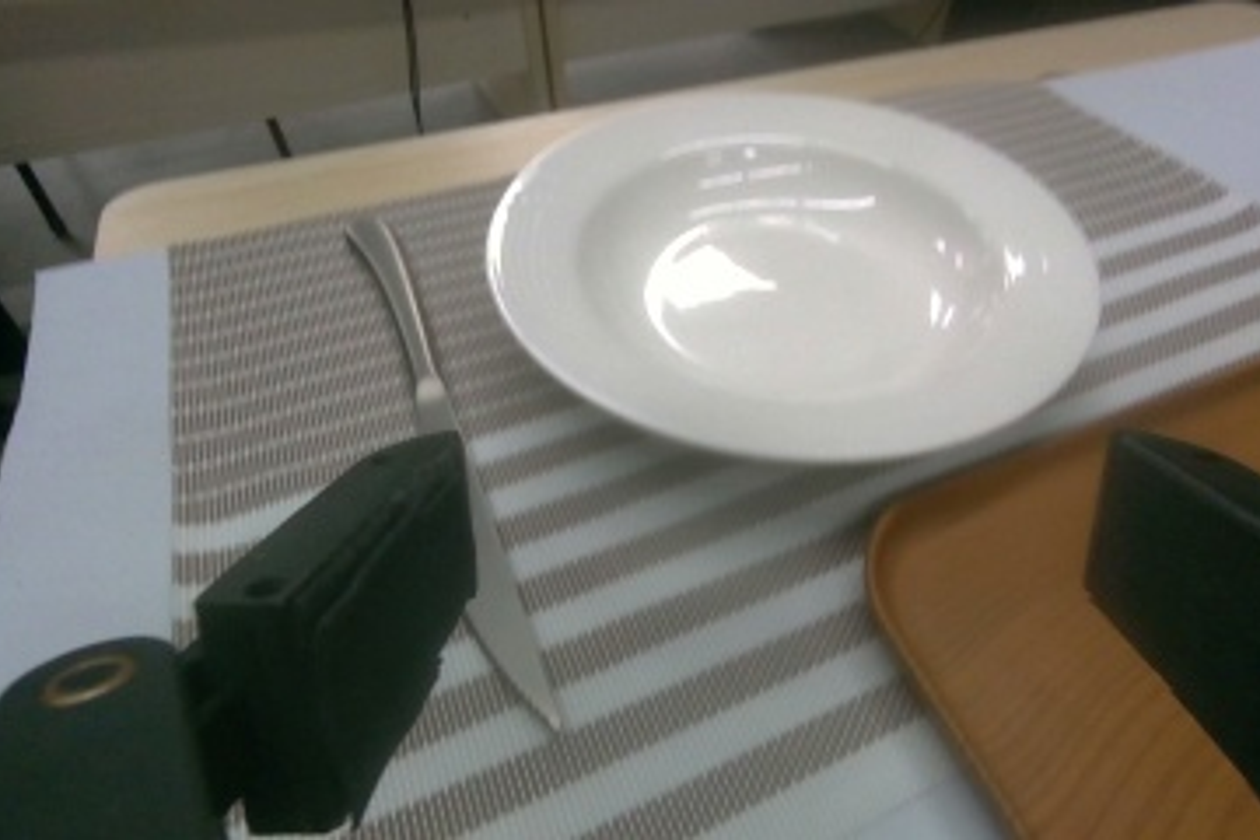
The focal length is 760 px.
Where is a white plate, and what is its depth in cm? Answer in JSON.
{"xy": [792, 274], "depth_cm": 29.7}
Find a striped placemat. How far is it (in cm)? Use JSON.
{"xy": [750, 733], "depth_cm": 18.5}
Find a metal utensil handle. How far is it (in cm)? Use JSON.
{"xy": [369, 236], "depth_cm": 30.9}
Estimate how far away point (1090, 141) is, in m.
0.390
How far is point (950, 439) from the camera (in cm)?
20.8
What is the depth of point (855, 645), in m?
0.201
